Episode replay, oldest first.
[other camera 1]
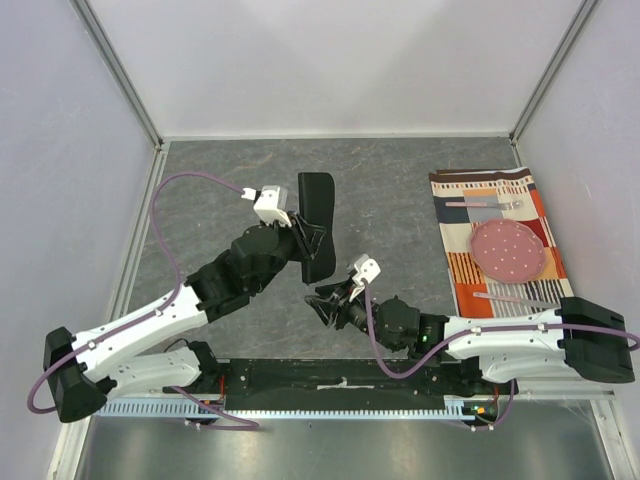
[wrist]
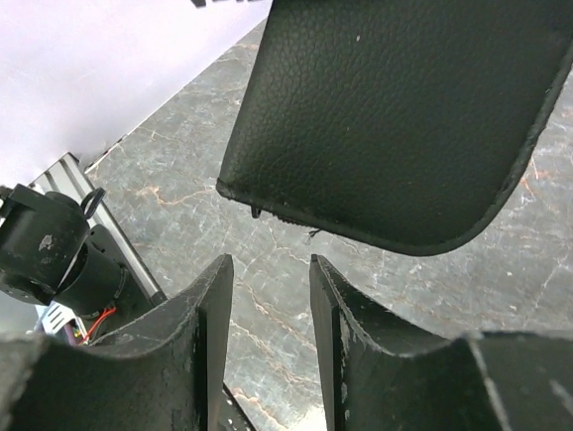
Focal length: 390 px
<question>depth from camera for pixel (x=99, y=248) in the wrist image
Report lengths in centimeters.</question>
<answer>approximately 45.1 centimetres</answer>
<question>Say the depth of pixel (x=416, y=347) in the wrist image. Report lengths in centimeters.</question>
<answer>approximately 6.9 centimetres</answer>
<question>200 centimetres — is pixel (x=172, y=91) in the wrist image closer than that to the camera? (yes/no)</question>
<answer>yes</answer>
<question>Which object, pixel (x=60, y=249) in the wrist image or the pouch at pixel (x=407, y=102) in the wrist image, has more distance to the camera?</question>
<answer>pixel (x=60, y=249) in the wrist image</answer>
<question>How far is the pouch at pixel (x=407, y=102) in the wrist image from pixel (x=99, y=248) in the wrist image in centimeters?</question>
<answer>approximately 43.1 centimetres</answer>
